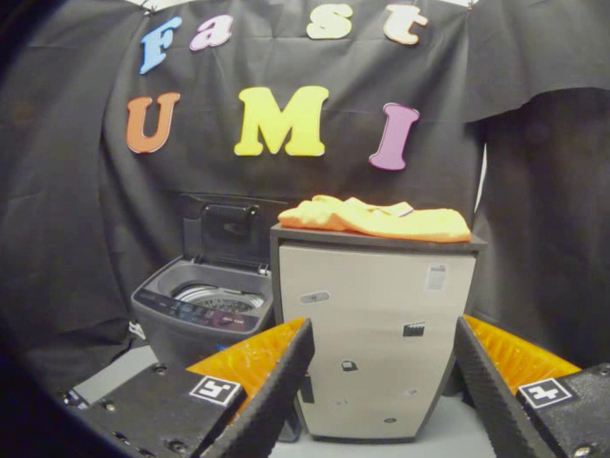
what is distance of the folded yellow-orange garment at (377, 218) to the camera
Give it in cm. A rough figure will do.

Estimated at 54 centimeters.

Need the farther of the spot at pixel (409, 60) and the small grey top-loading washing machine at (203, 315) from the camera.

I'd go with the spot at pixel (409, 60).

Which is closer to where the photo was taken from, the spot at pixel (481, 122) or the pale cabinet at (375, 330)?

The pale cabinet at (375, 330), by the look of it.

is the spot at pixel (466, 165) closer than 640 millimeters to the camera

no

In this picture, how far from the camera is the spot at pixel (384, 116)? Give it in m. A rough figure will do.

It's roughly 0.97 meters from the lens.

